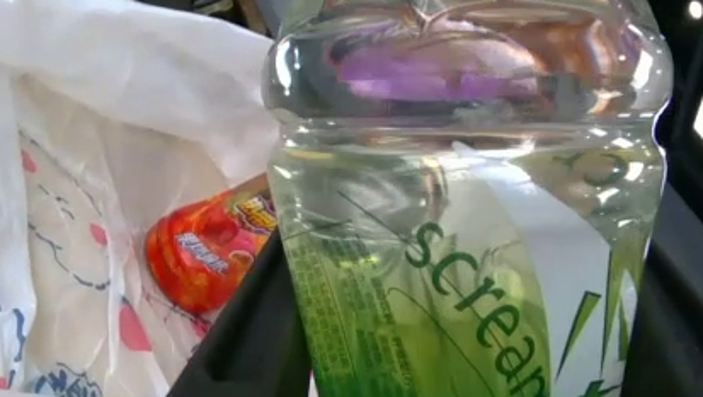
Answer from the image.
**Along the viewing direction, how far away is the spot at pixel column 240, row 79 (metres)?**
0.381 m

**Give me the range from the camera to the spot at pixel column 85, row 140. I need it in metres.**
0.340 m

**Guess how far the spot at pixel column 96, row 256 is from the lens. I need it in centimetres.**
29.1 cm

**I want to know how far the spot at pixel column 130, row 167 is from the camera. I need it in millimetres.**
366 mm

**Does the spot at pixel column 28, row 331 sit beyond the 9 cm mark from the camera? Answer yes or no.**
yes

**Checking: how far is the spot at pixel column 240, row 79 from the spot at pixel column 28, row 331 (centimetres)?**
21.0 cm

